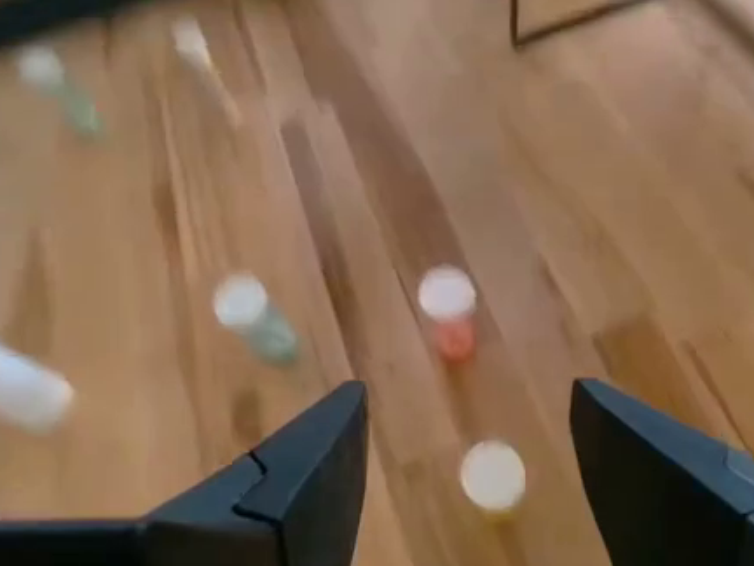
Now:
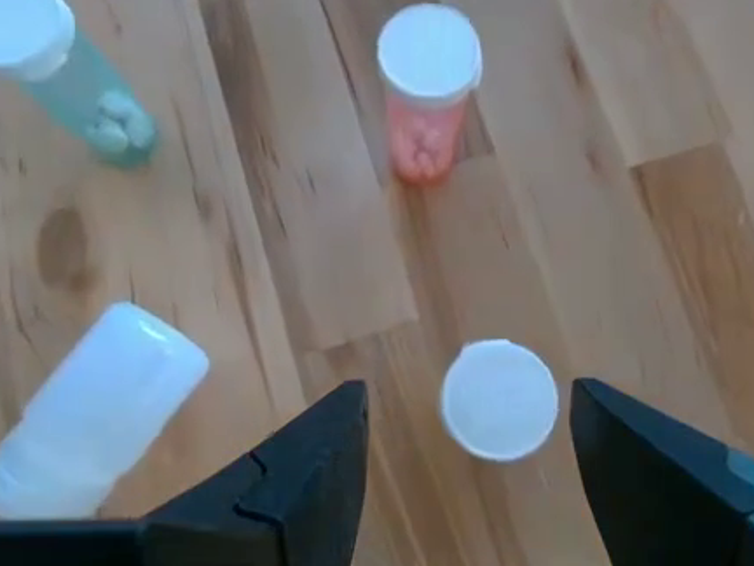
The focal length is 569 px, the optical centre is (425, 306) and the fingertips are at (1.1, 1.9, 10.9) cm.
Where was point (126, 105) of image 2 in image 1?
[284, 330]
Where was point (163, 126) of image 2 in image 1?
[302, 340]
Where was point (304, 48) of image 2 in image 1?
[384, 289]
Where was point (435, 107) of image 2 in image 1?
[463, 315]
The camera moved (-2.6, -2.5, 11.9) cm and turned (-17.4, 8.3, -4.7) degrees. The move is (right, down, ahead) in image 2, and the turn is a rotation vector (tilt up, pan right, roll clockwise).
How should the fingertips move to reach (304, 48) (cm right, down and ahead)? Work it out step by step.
In image 1: (384, 289)
Lens distortion: small
Without the rotation = (384, 289) rotated by (17.4, -8.3, 4.7) degrees = (303, 99)
Parallax in y = 99 - 48 = 51 px
Pixels from centre = 99 - 306 = -207 px
Depth = (focal length * move down - pixels from centre * move ahead) / parallax = (569 * (-2.5) - (-207) * 11.9) / 51 = (-1422.5 - (-2463.3)) / 51 = 1040.8 / 51 = 20.4 cm
Right of the camera = (x - centre x) * depth / focal length = (304 - 425) * 20.4 / 569 = -4.3 cm
Down from the camera = (y - centre y) * depth / focal length = (48 - 306) * 20.4 / 569 = -9.2 cm
Offset = (right, down, depth) - fingertips = (-4.3, -9.2, 20.4) - (1.1, 1.9, 10.9) = (-5.4, -11.1, 9.5) cm
Between the fingers? no
